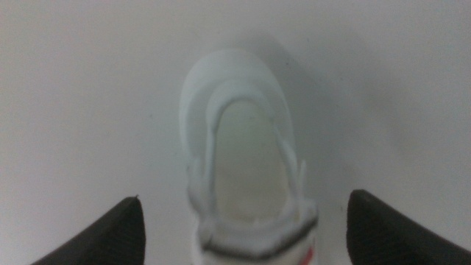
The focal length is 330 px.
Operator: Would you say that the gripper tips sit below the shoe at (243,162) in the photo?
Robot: yes
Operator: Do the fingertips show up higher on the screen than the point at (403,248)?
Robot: yes
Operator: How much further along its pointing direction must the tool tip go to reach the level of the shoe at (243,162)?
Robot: 0.050 metres
